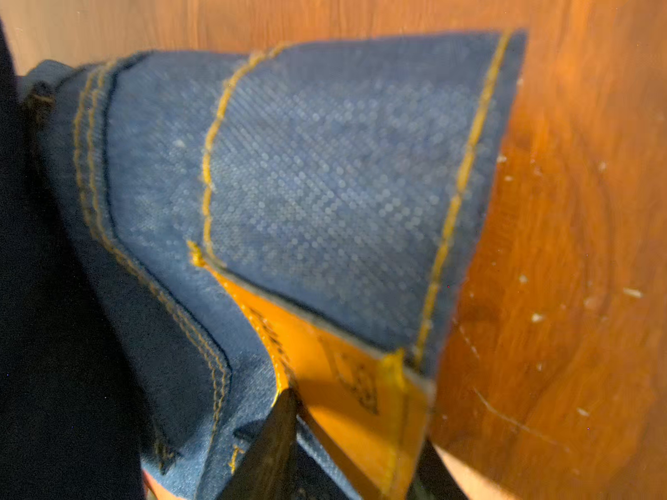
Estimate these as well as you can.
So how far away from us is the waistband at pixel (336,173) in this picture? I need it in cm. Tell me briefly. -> The range from the camera to the waistband at pixel (336,173) is 5.7 centimeters.
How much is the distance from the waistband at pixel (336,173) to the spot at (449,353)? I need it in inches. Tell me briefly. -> The waistband at pixel (336,173) and the spot at (449,353) sit about 2.3 inches from each other.
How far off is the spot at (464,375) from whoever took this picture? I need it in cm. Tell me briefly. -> The spot at (464,375) lies at roughly 7.9 centimeters from the camera.
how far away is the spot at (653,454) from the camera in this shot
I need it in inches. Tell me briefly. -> In camera coordinates, the spot at (653,454) has a depth of 2.3 inches.
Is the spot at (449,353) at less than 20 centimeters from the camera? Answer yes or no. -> Yes
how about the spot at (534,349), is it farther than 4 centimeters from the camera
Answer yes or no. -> Yes
